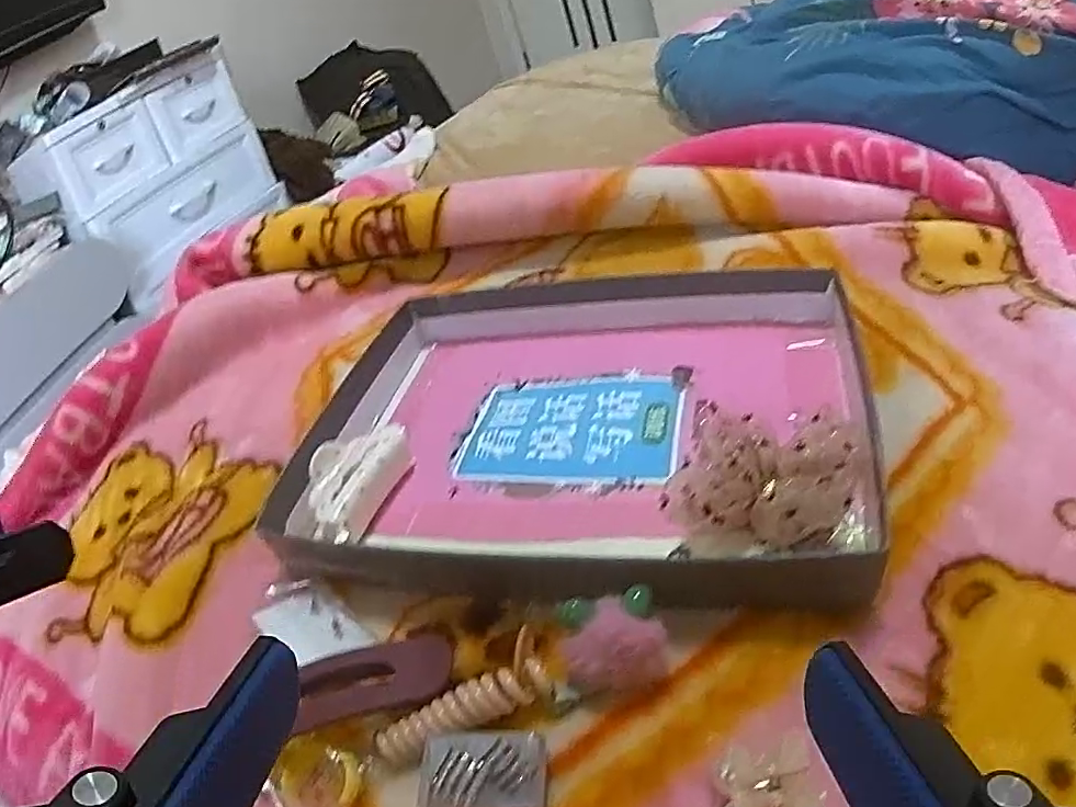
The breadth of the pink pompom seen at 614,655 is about 4 cm.
